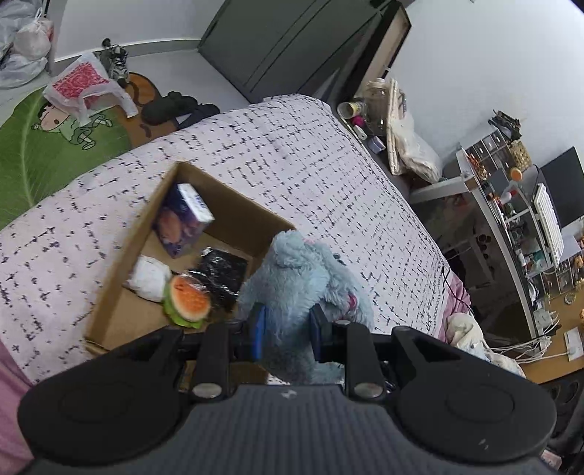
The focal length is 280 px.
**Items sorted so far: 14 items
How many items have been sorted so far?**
14 items

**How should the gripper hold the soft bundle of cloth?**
Close the fingers gently around the fabric and lift it slowly so it doesn't slip or unroll.

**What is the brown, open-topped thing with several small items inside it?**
A storage box

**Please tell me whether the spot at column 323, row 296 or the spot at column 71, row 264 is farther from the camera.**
spot at column 71, row 264

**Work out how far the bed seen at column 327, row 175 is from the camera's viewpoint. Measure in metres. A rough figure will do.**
0.57

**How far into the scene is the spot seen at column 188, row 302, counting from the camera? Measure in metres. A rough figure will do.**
0.26

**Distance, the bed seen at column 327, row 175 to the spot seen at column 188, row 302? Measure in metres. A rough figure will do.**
0.41

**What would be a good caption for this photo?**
A robot gripper holds a bundle of light blue fabric over an open brown box in a cluttered room.

